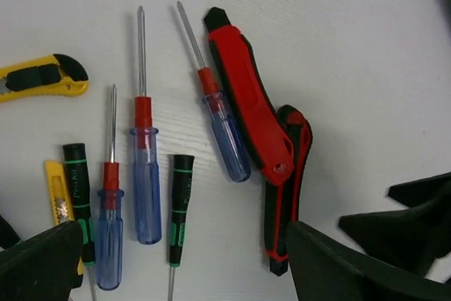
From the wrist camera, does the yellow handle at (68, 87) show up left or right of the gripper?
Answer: The answer is left.
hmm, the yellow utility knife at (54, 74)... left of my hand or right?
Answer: Left, I think.
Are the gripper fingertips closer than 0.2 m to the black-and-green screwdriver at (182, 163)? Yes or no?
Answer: Yes.
